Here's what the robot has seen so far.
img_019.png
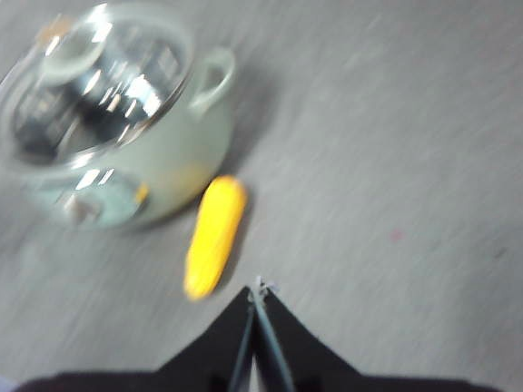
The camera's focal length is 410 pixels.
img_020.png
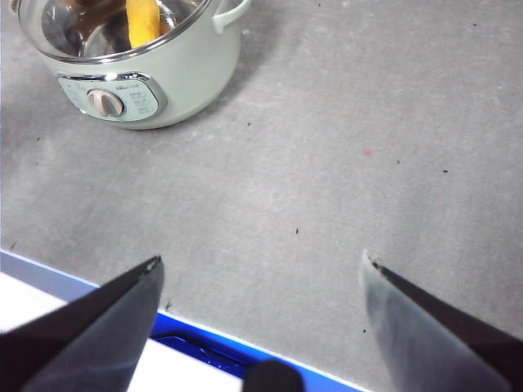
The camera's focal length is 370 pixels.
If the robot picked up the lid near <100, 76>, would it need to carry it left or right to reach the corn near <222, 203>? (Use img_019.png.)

Right.

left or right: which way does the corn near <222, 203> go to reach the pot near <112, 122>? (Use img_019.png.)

Left.

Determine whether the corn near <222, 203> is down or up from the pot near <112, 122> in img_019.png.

Down.

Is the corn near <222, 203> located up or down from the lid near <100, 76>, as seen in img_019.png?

Down.

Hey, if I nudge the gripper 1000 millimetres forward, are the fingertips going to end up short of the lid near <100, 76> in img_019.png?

No.

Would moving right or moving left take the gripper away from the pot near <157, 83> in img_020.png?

Right.

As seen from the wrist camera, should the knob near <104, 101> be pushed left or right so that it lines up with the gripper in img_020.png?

Right.

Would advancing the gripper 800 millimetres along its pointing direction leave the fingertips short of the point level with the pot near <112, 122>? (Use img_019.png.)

No.

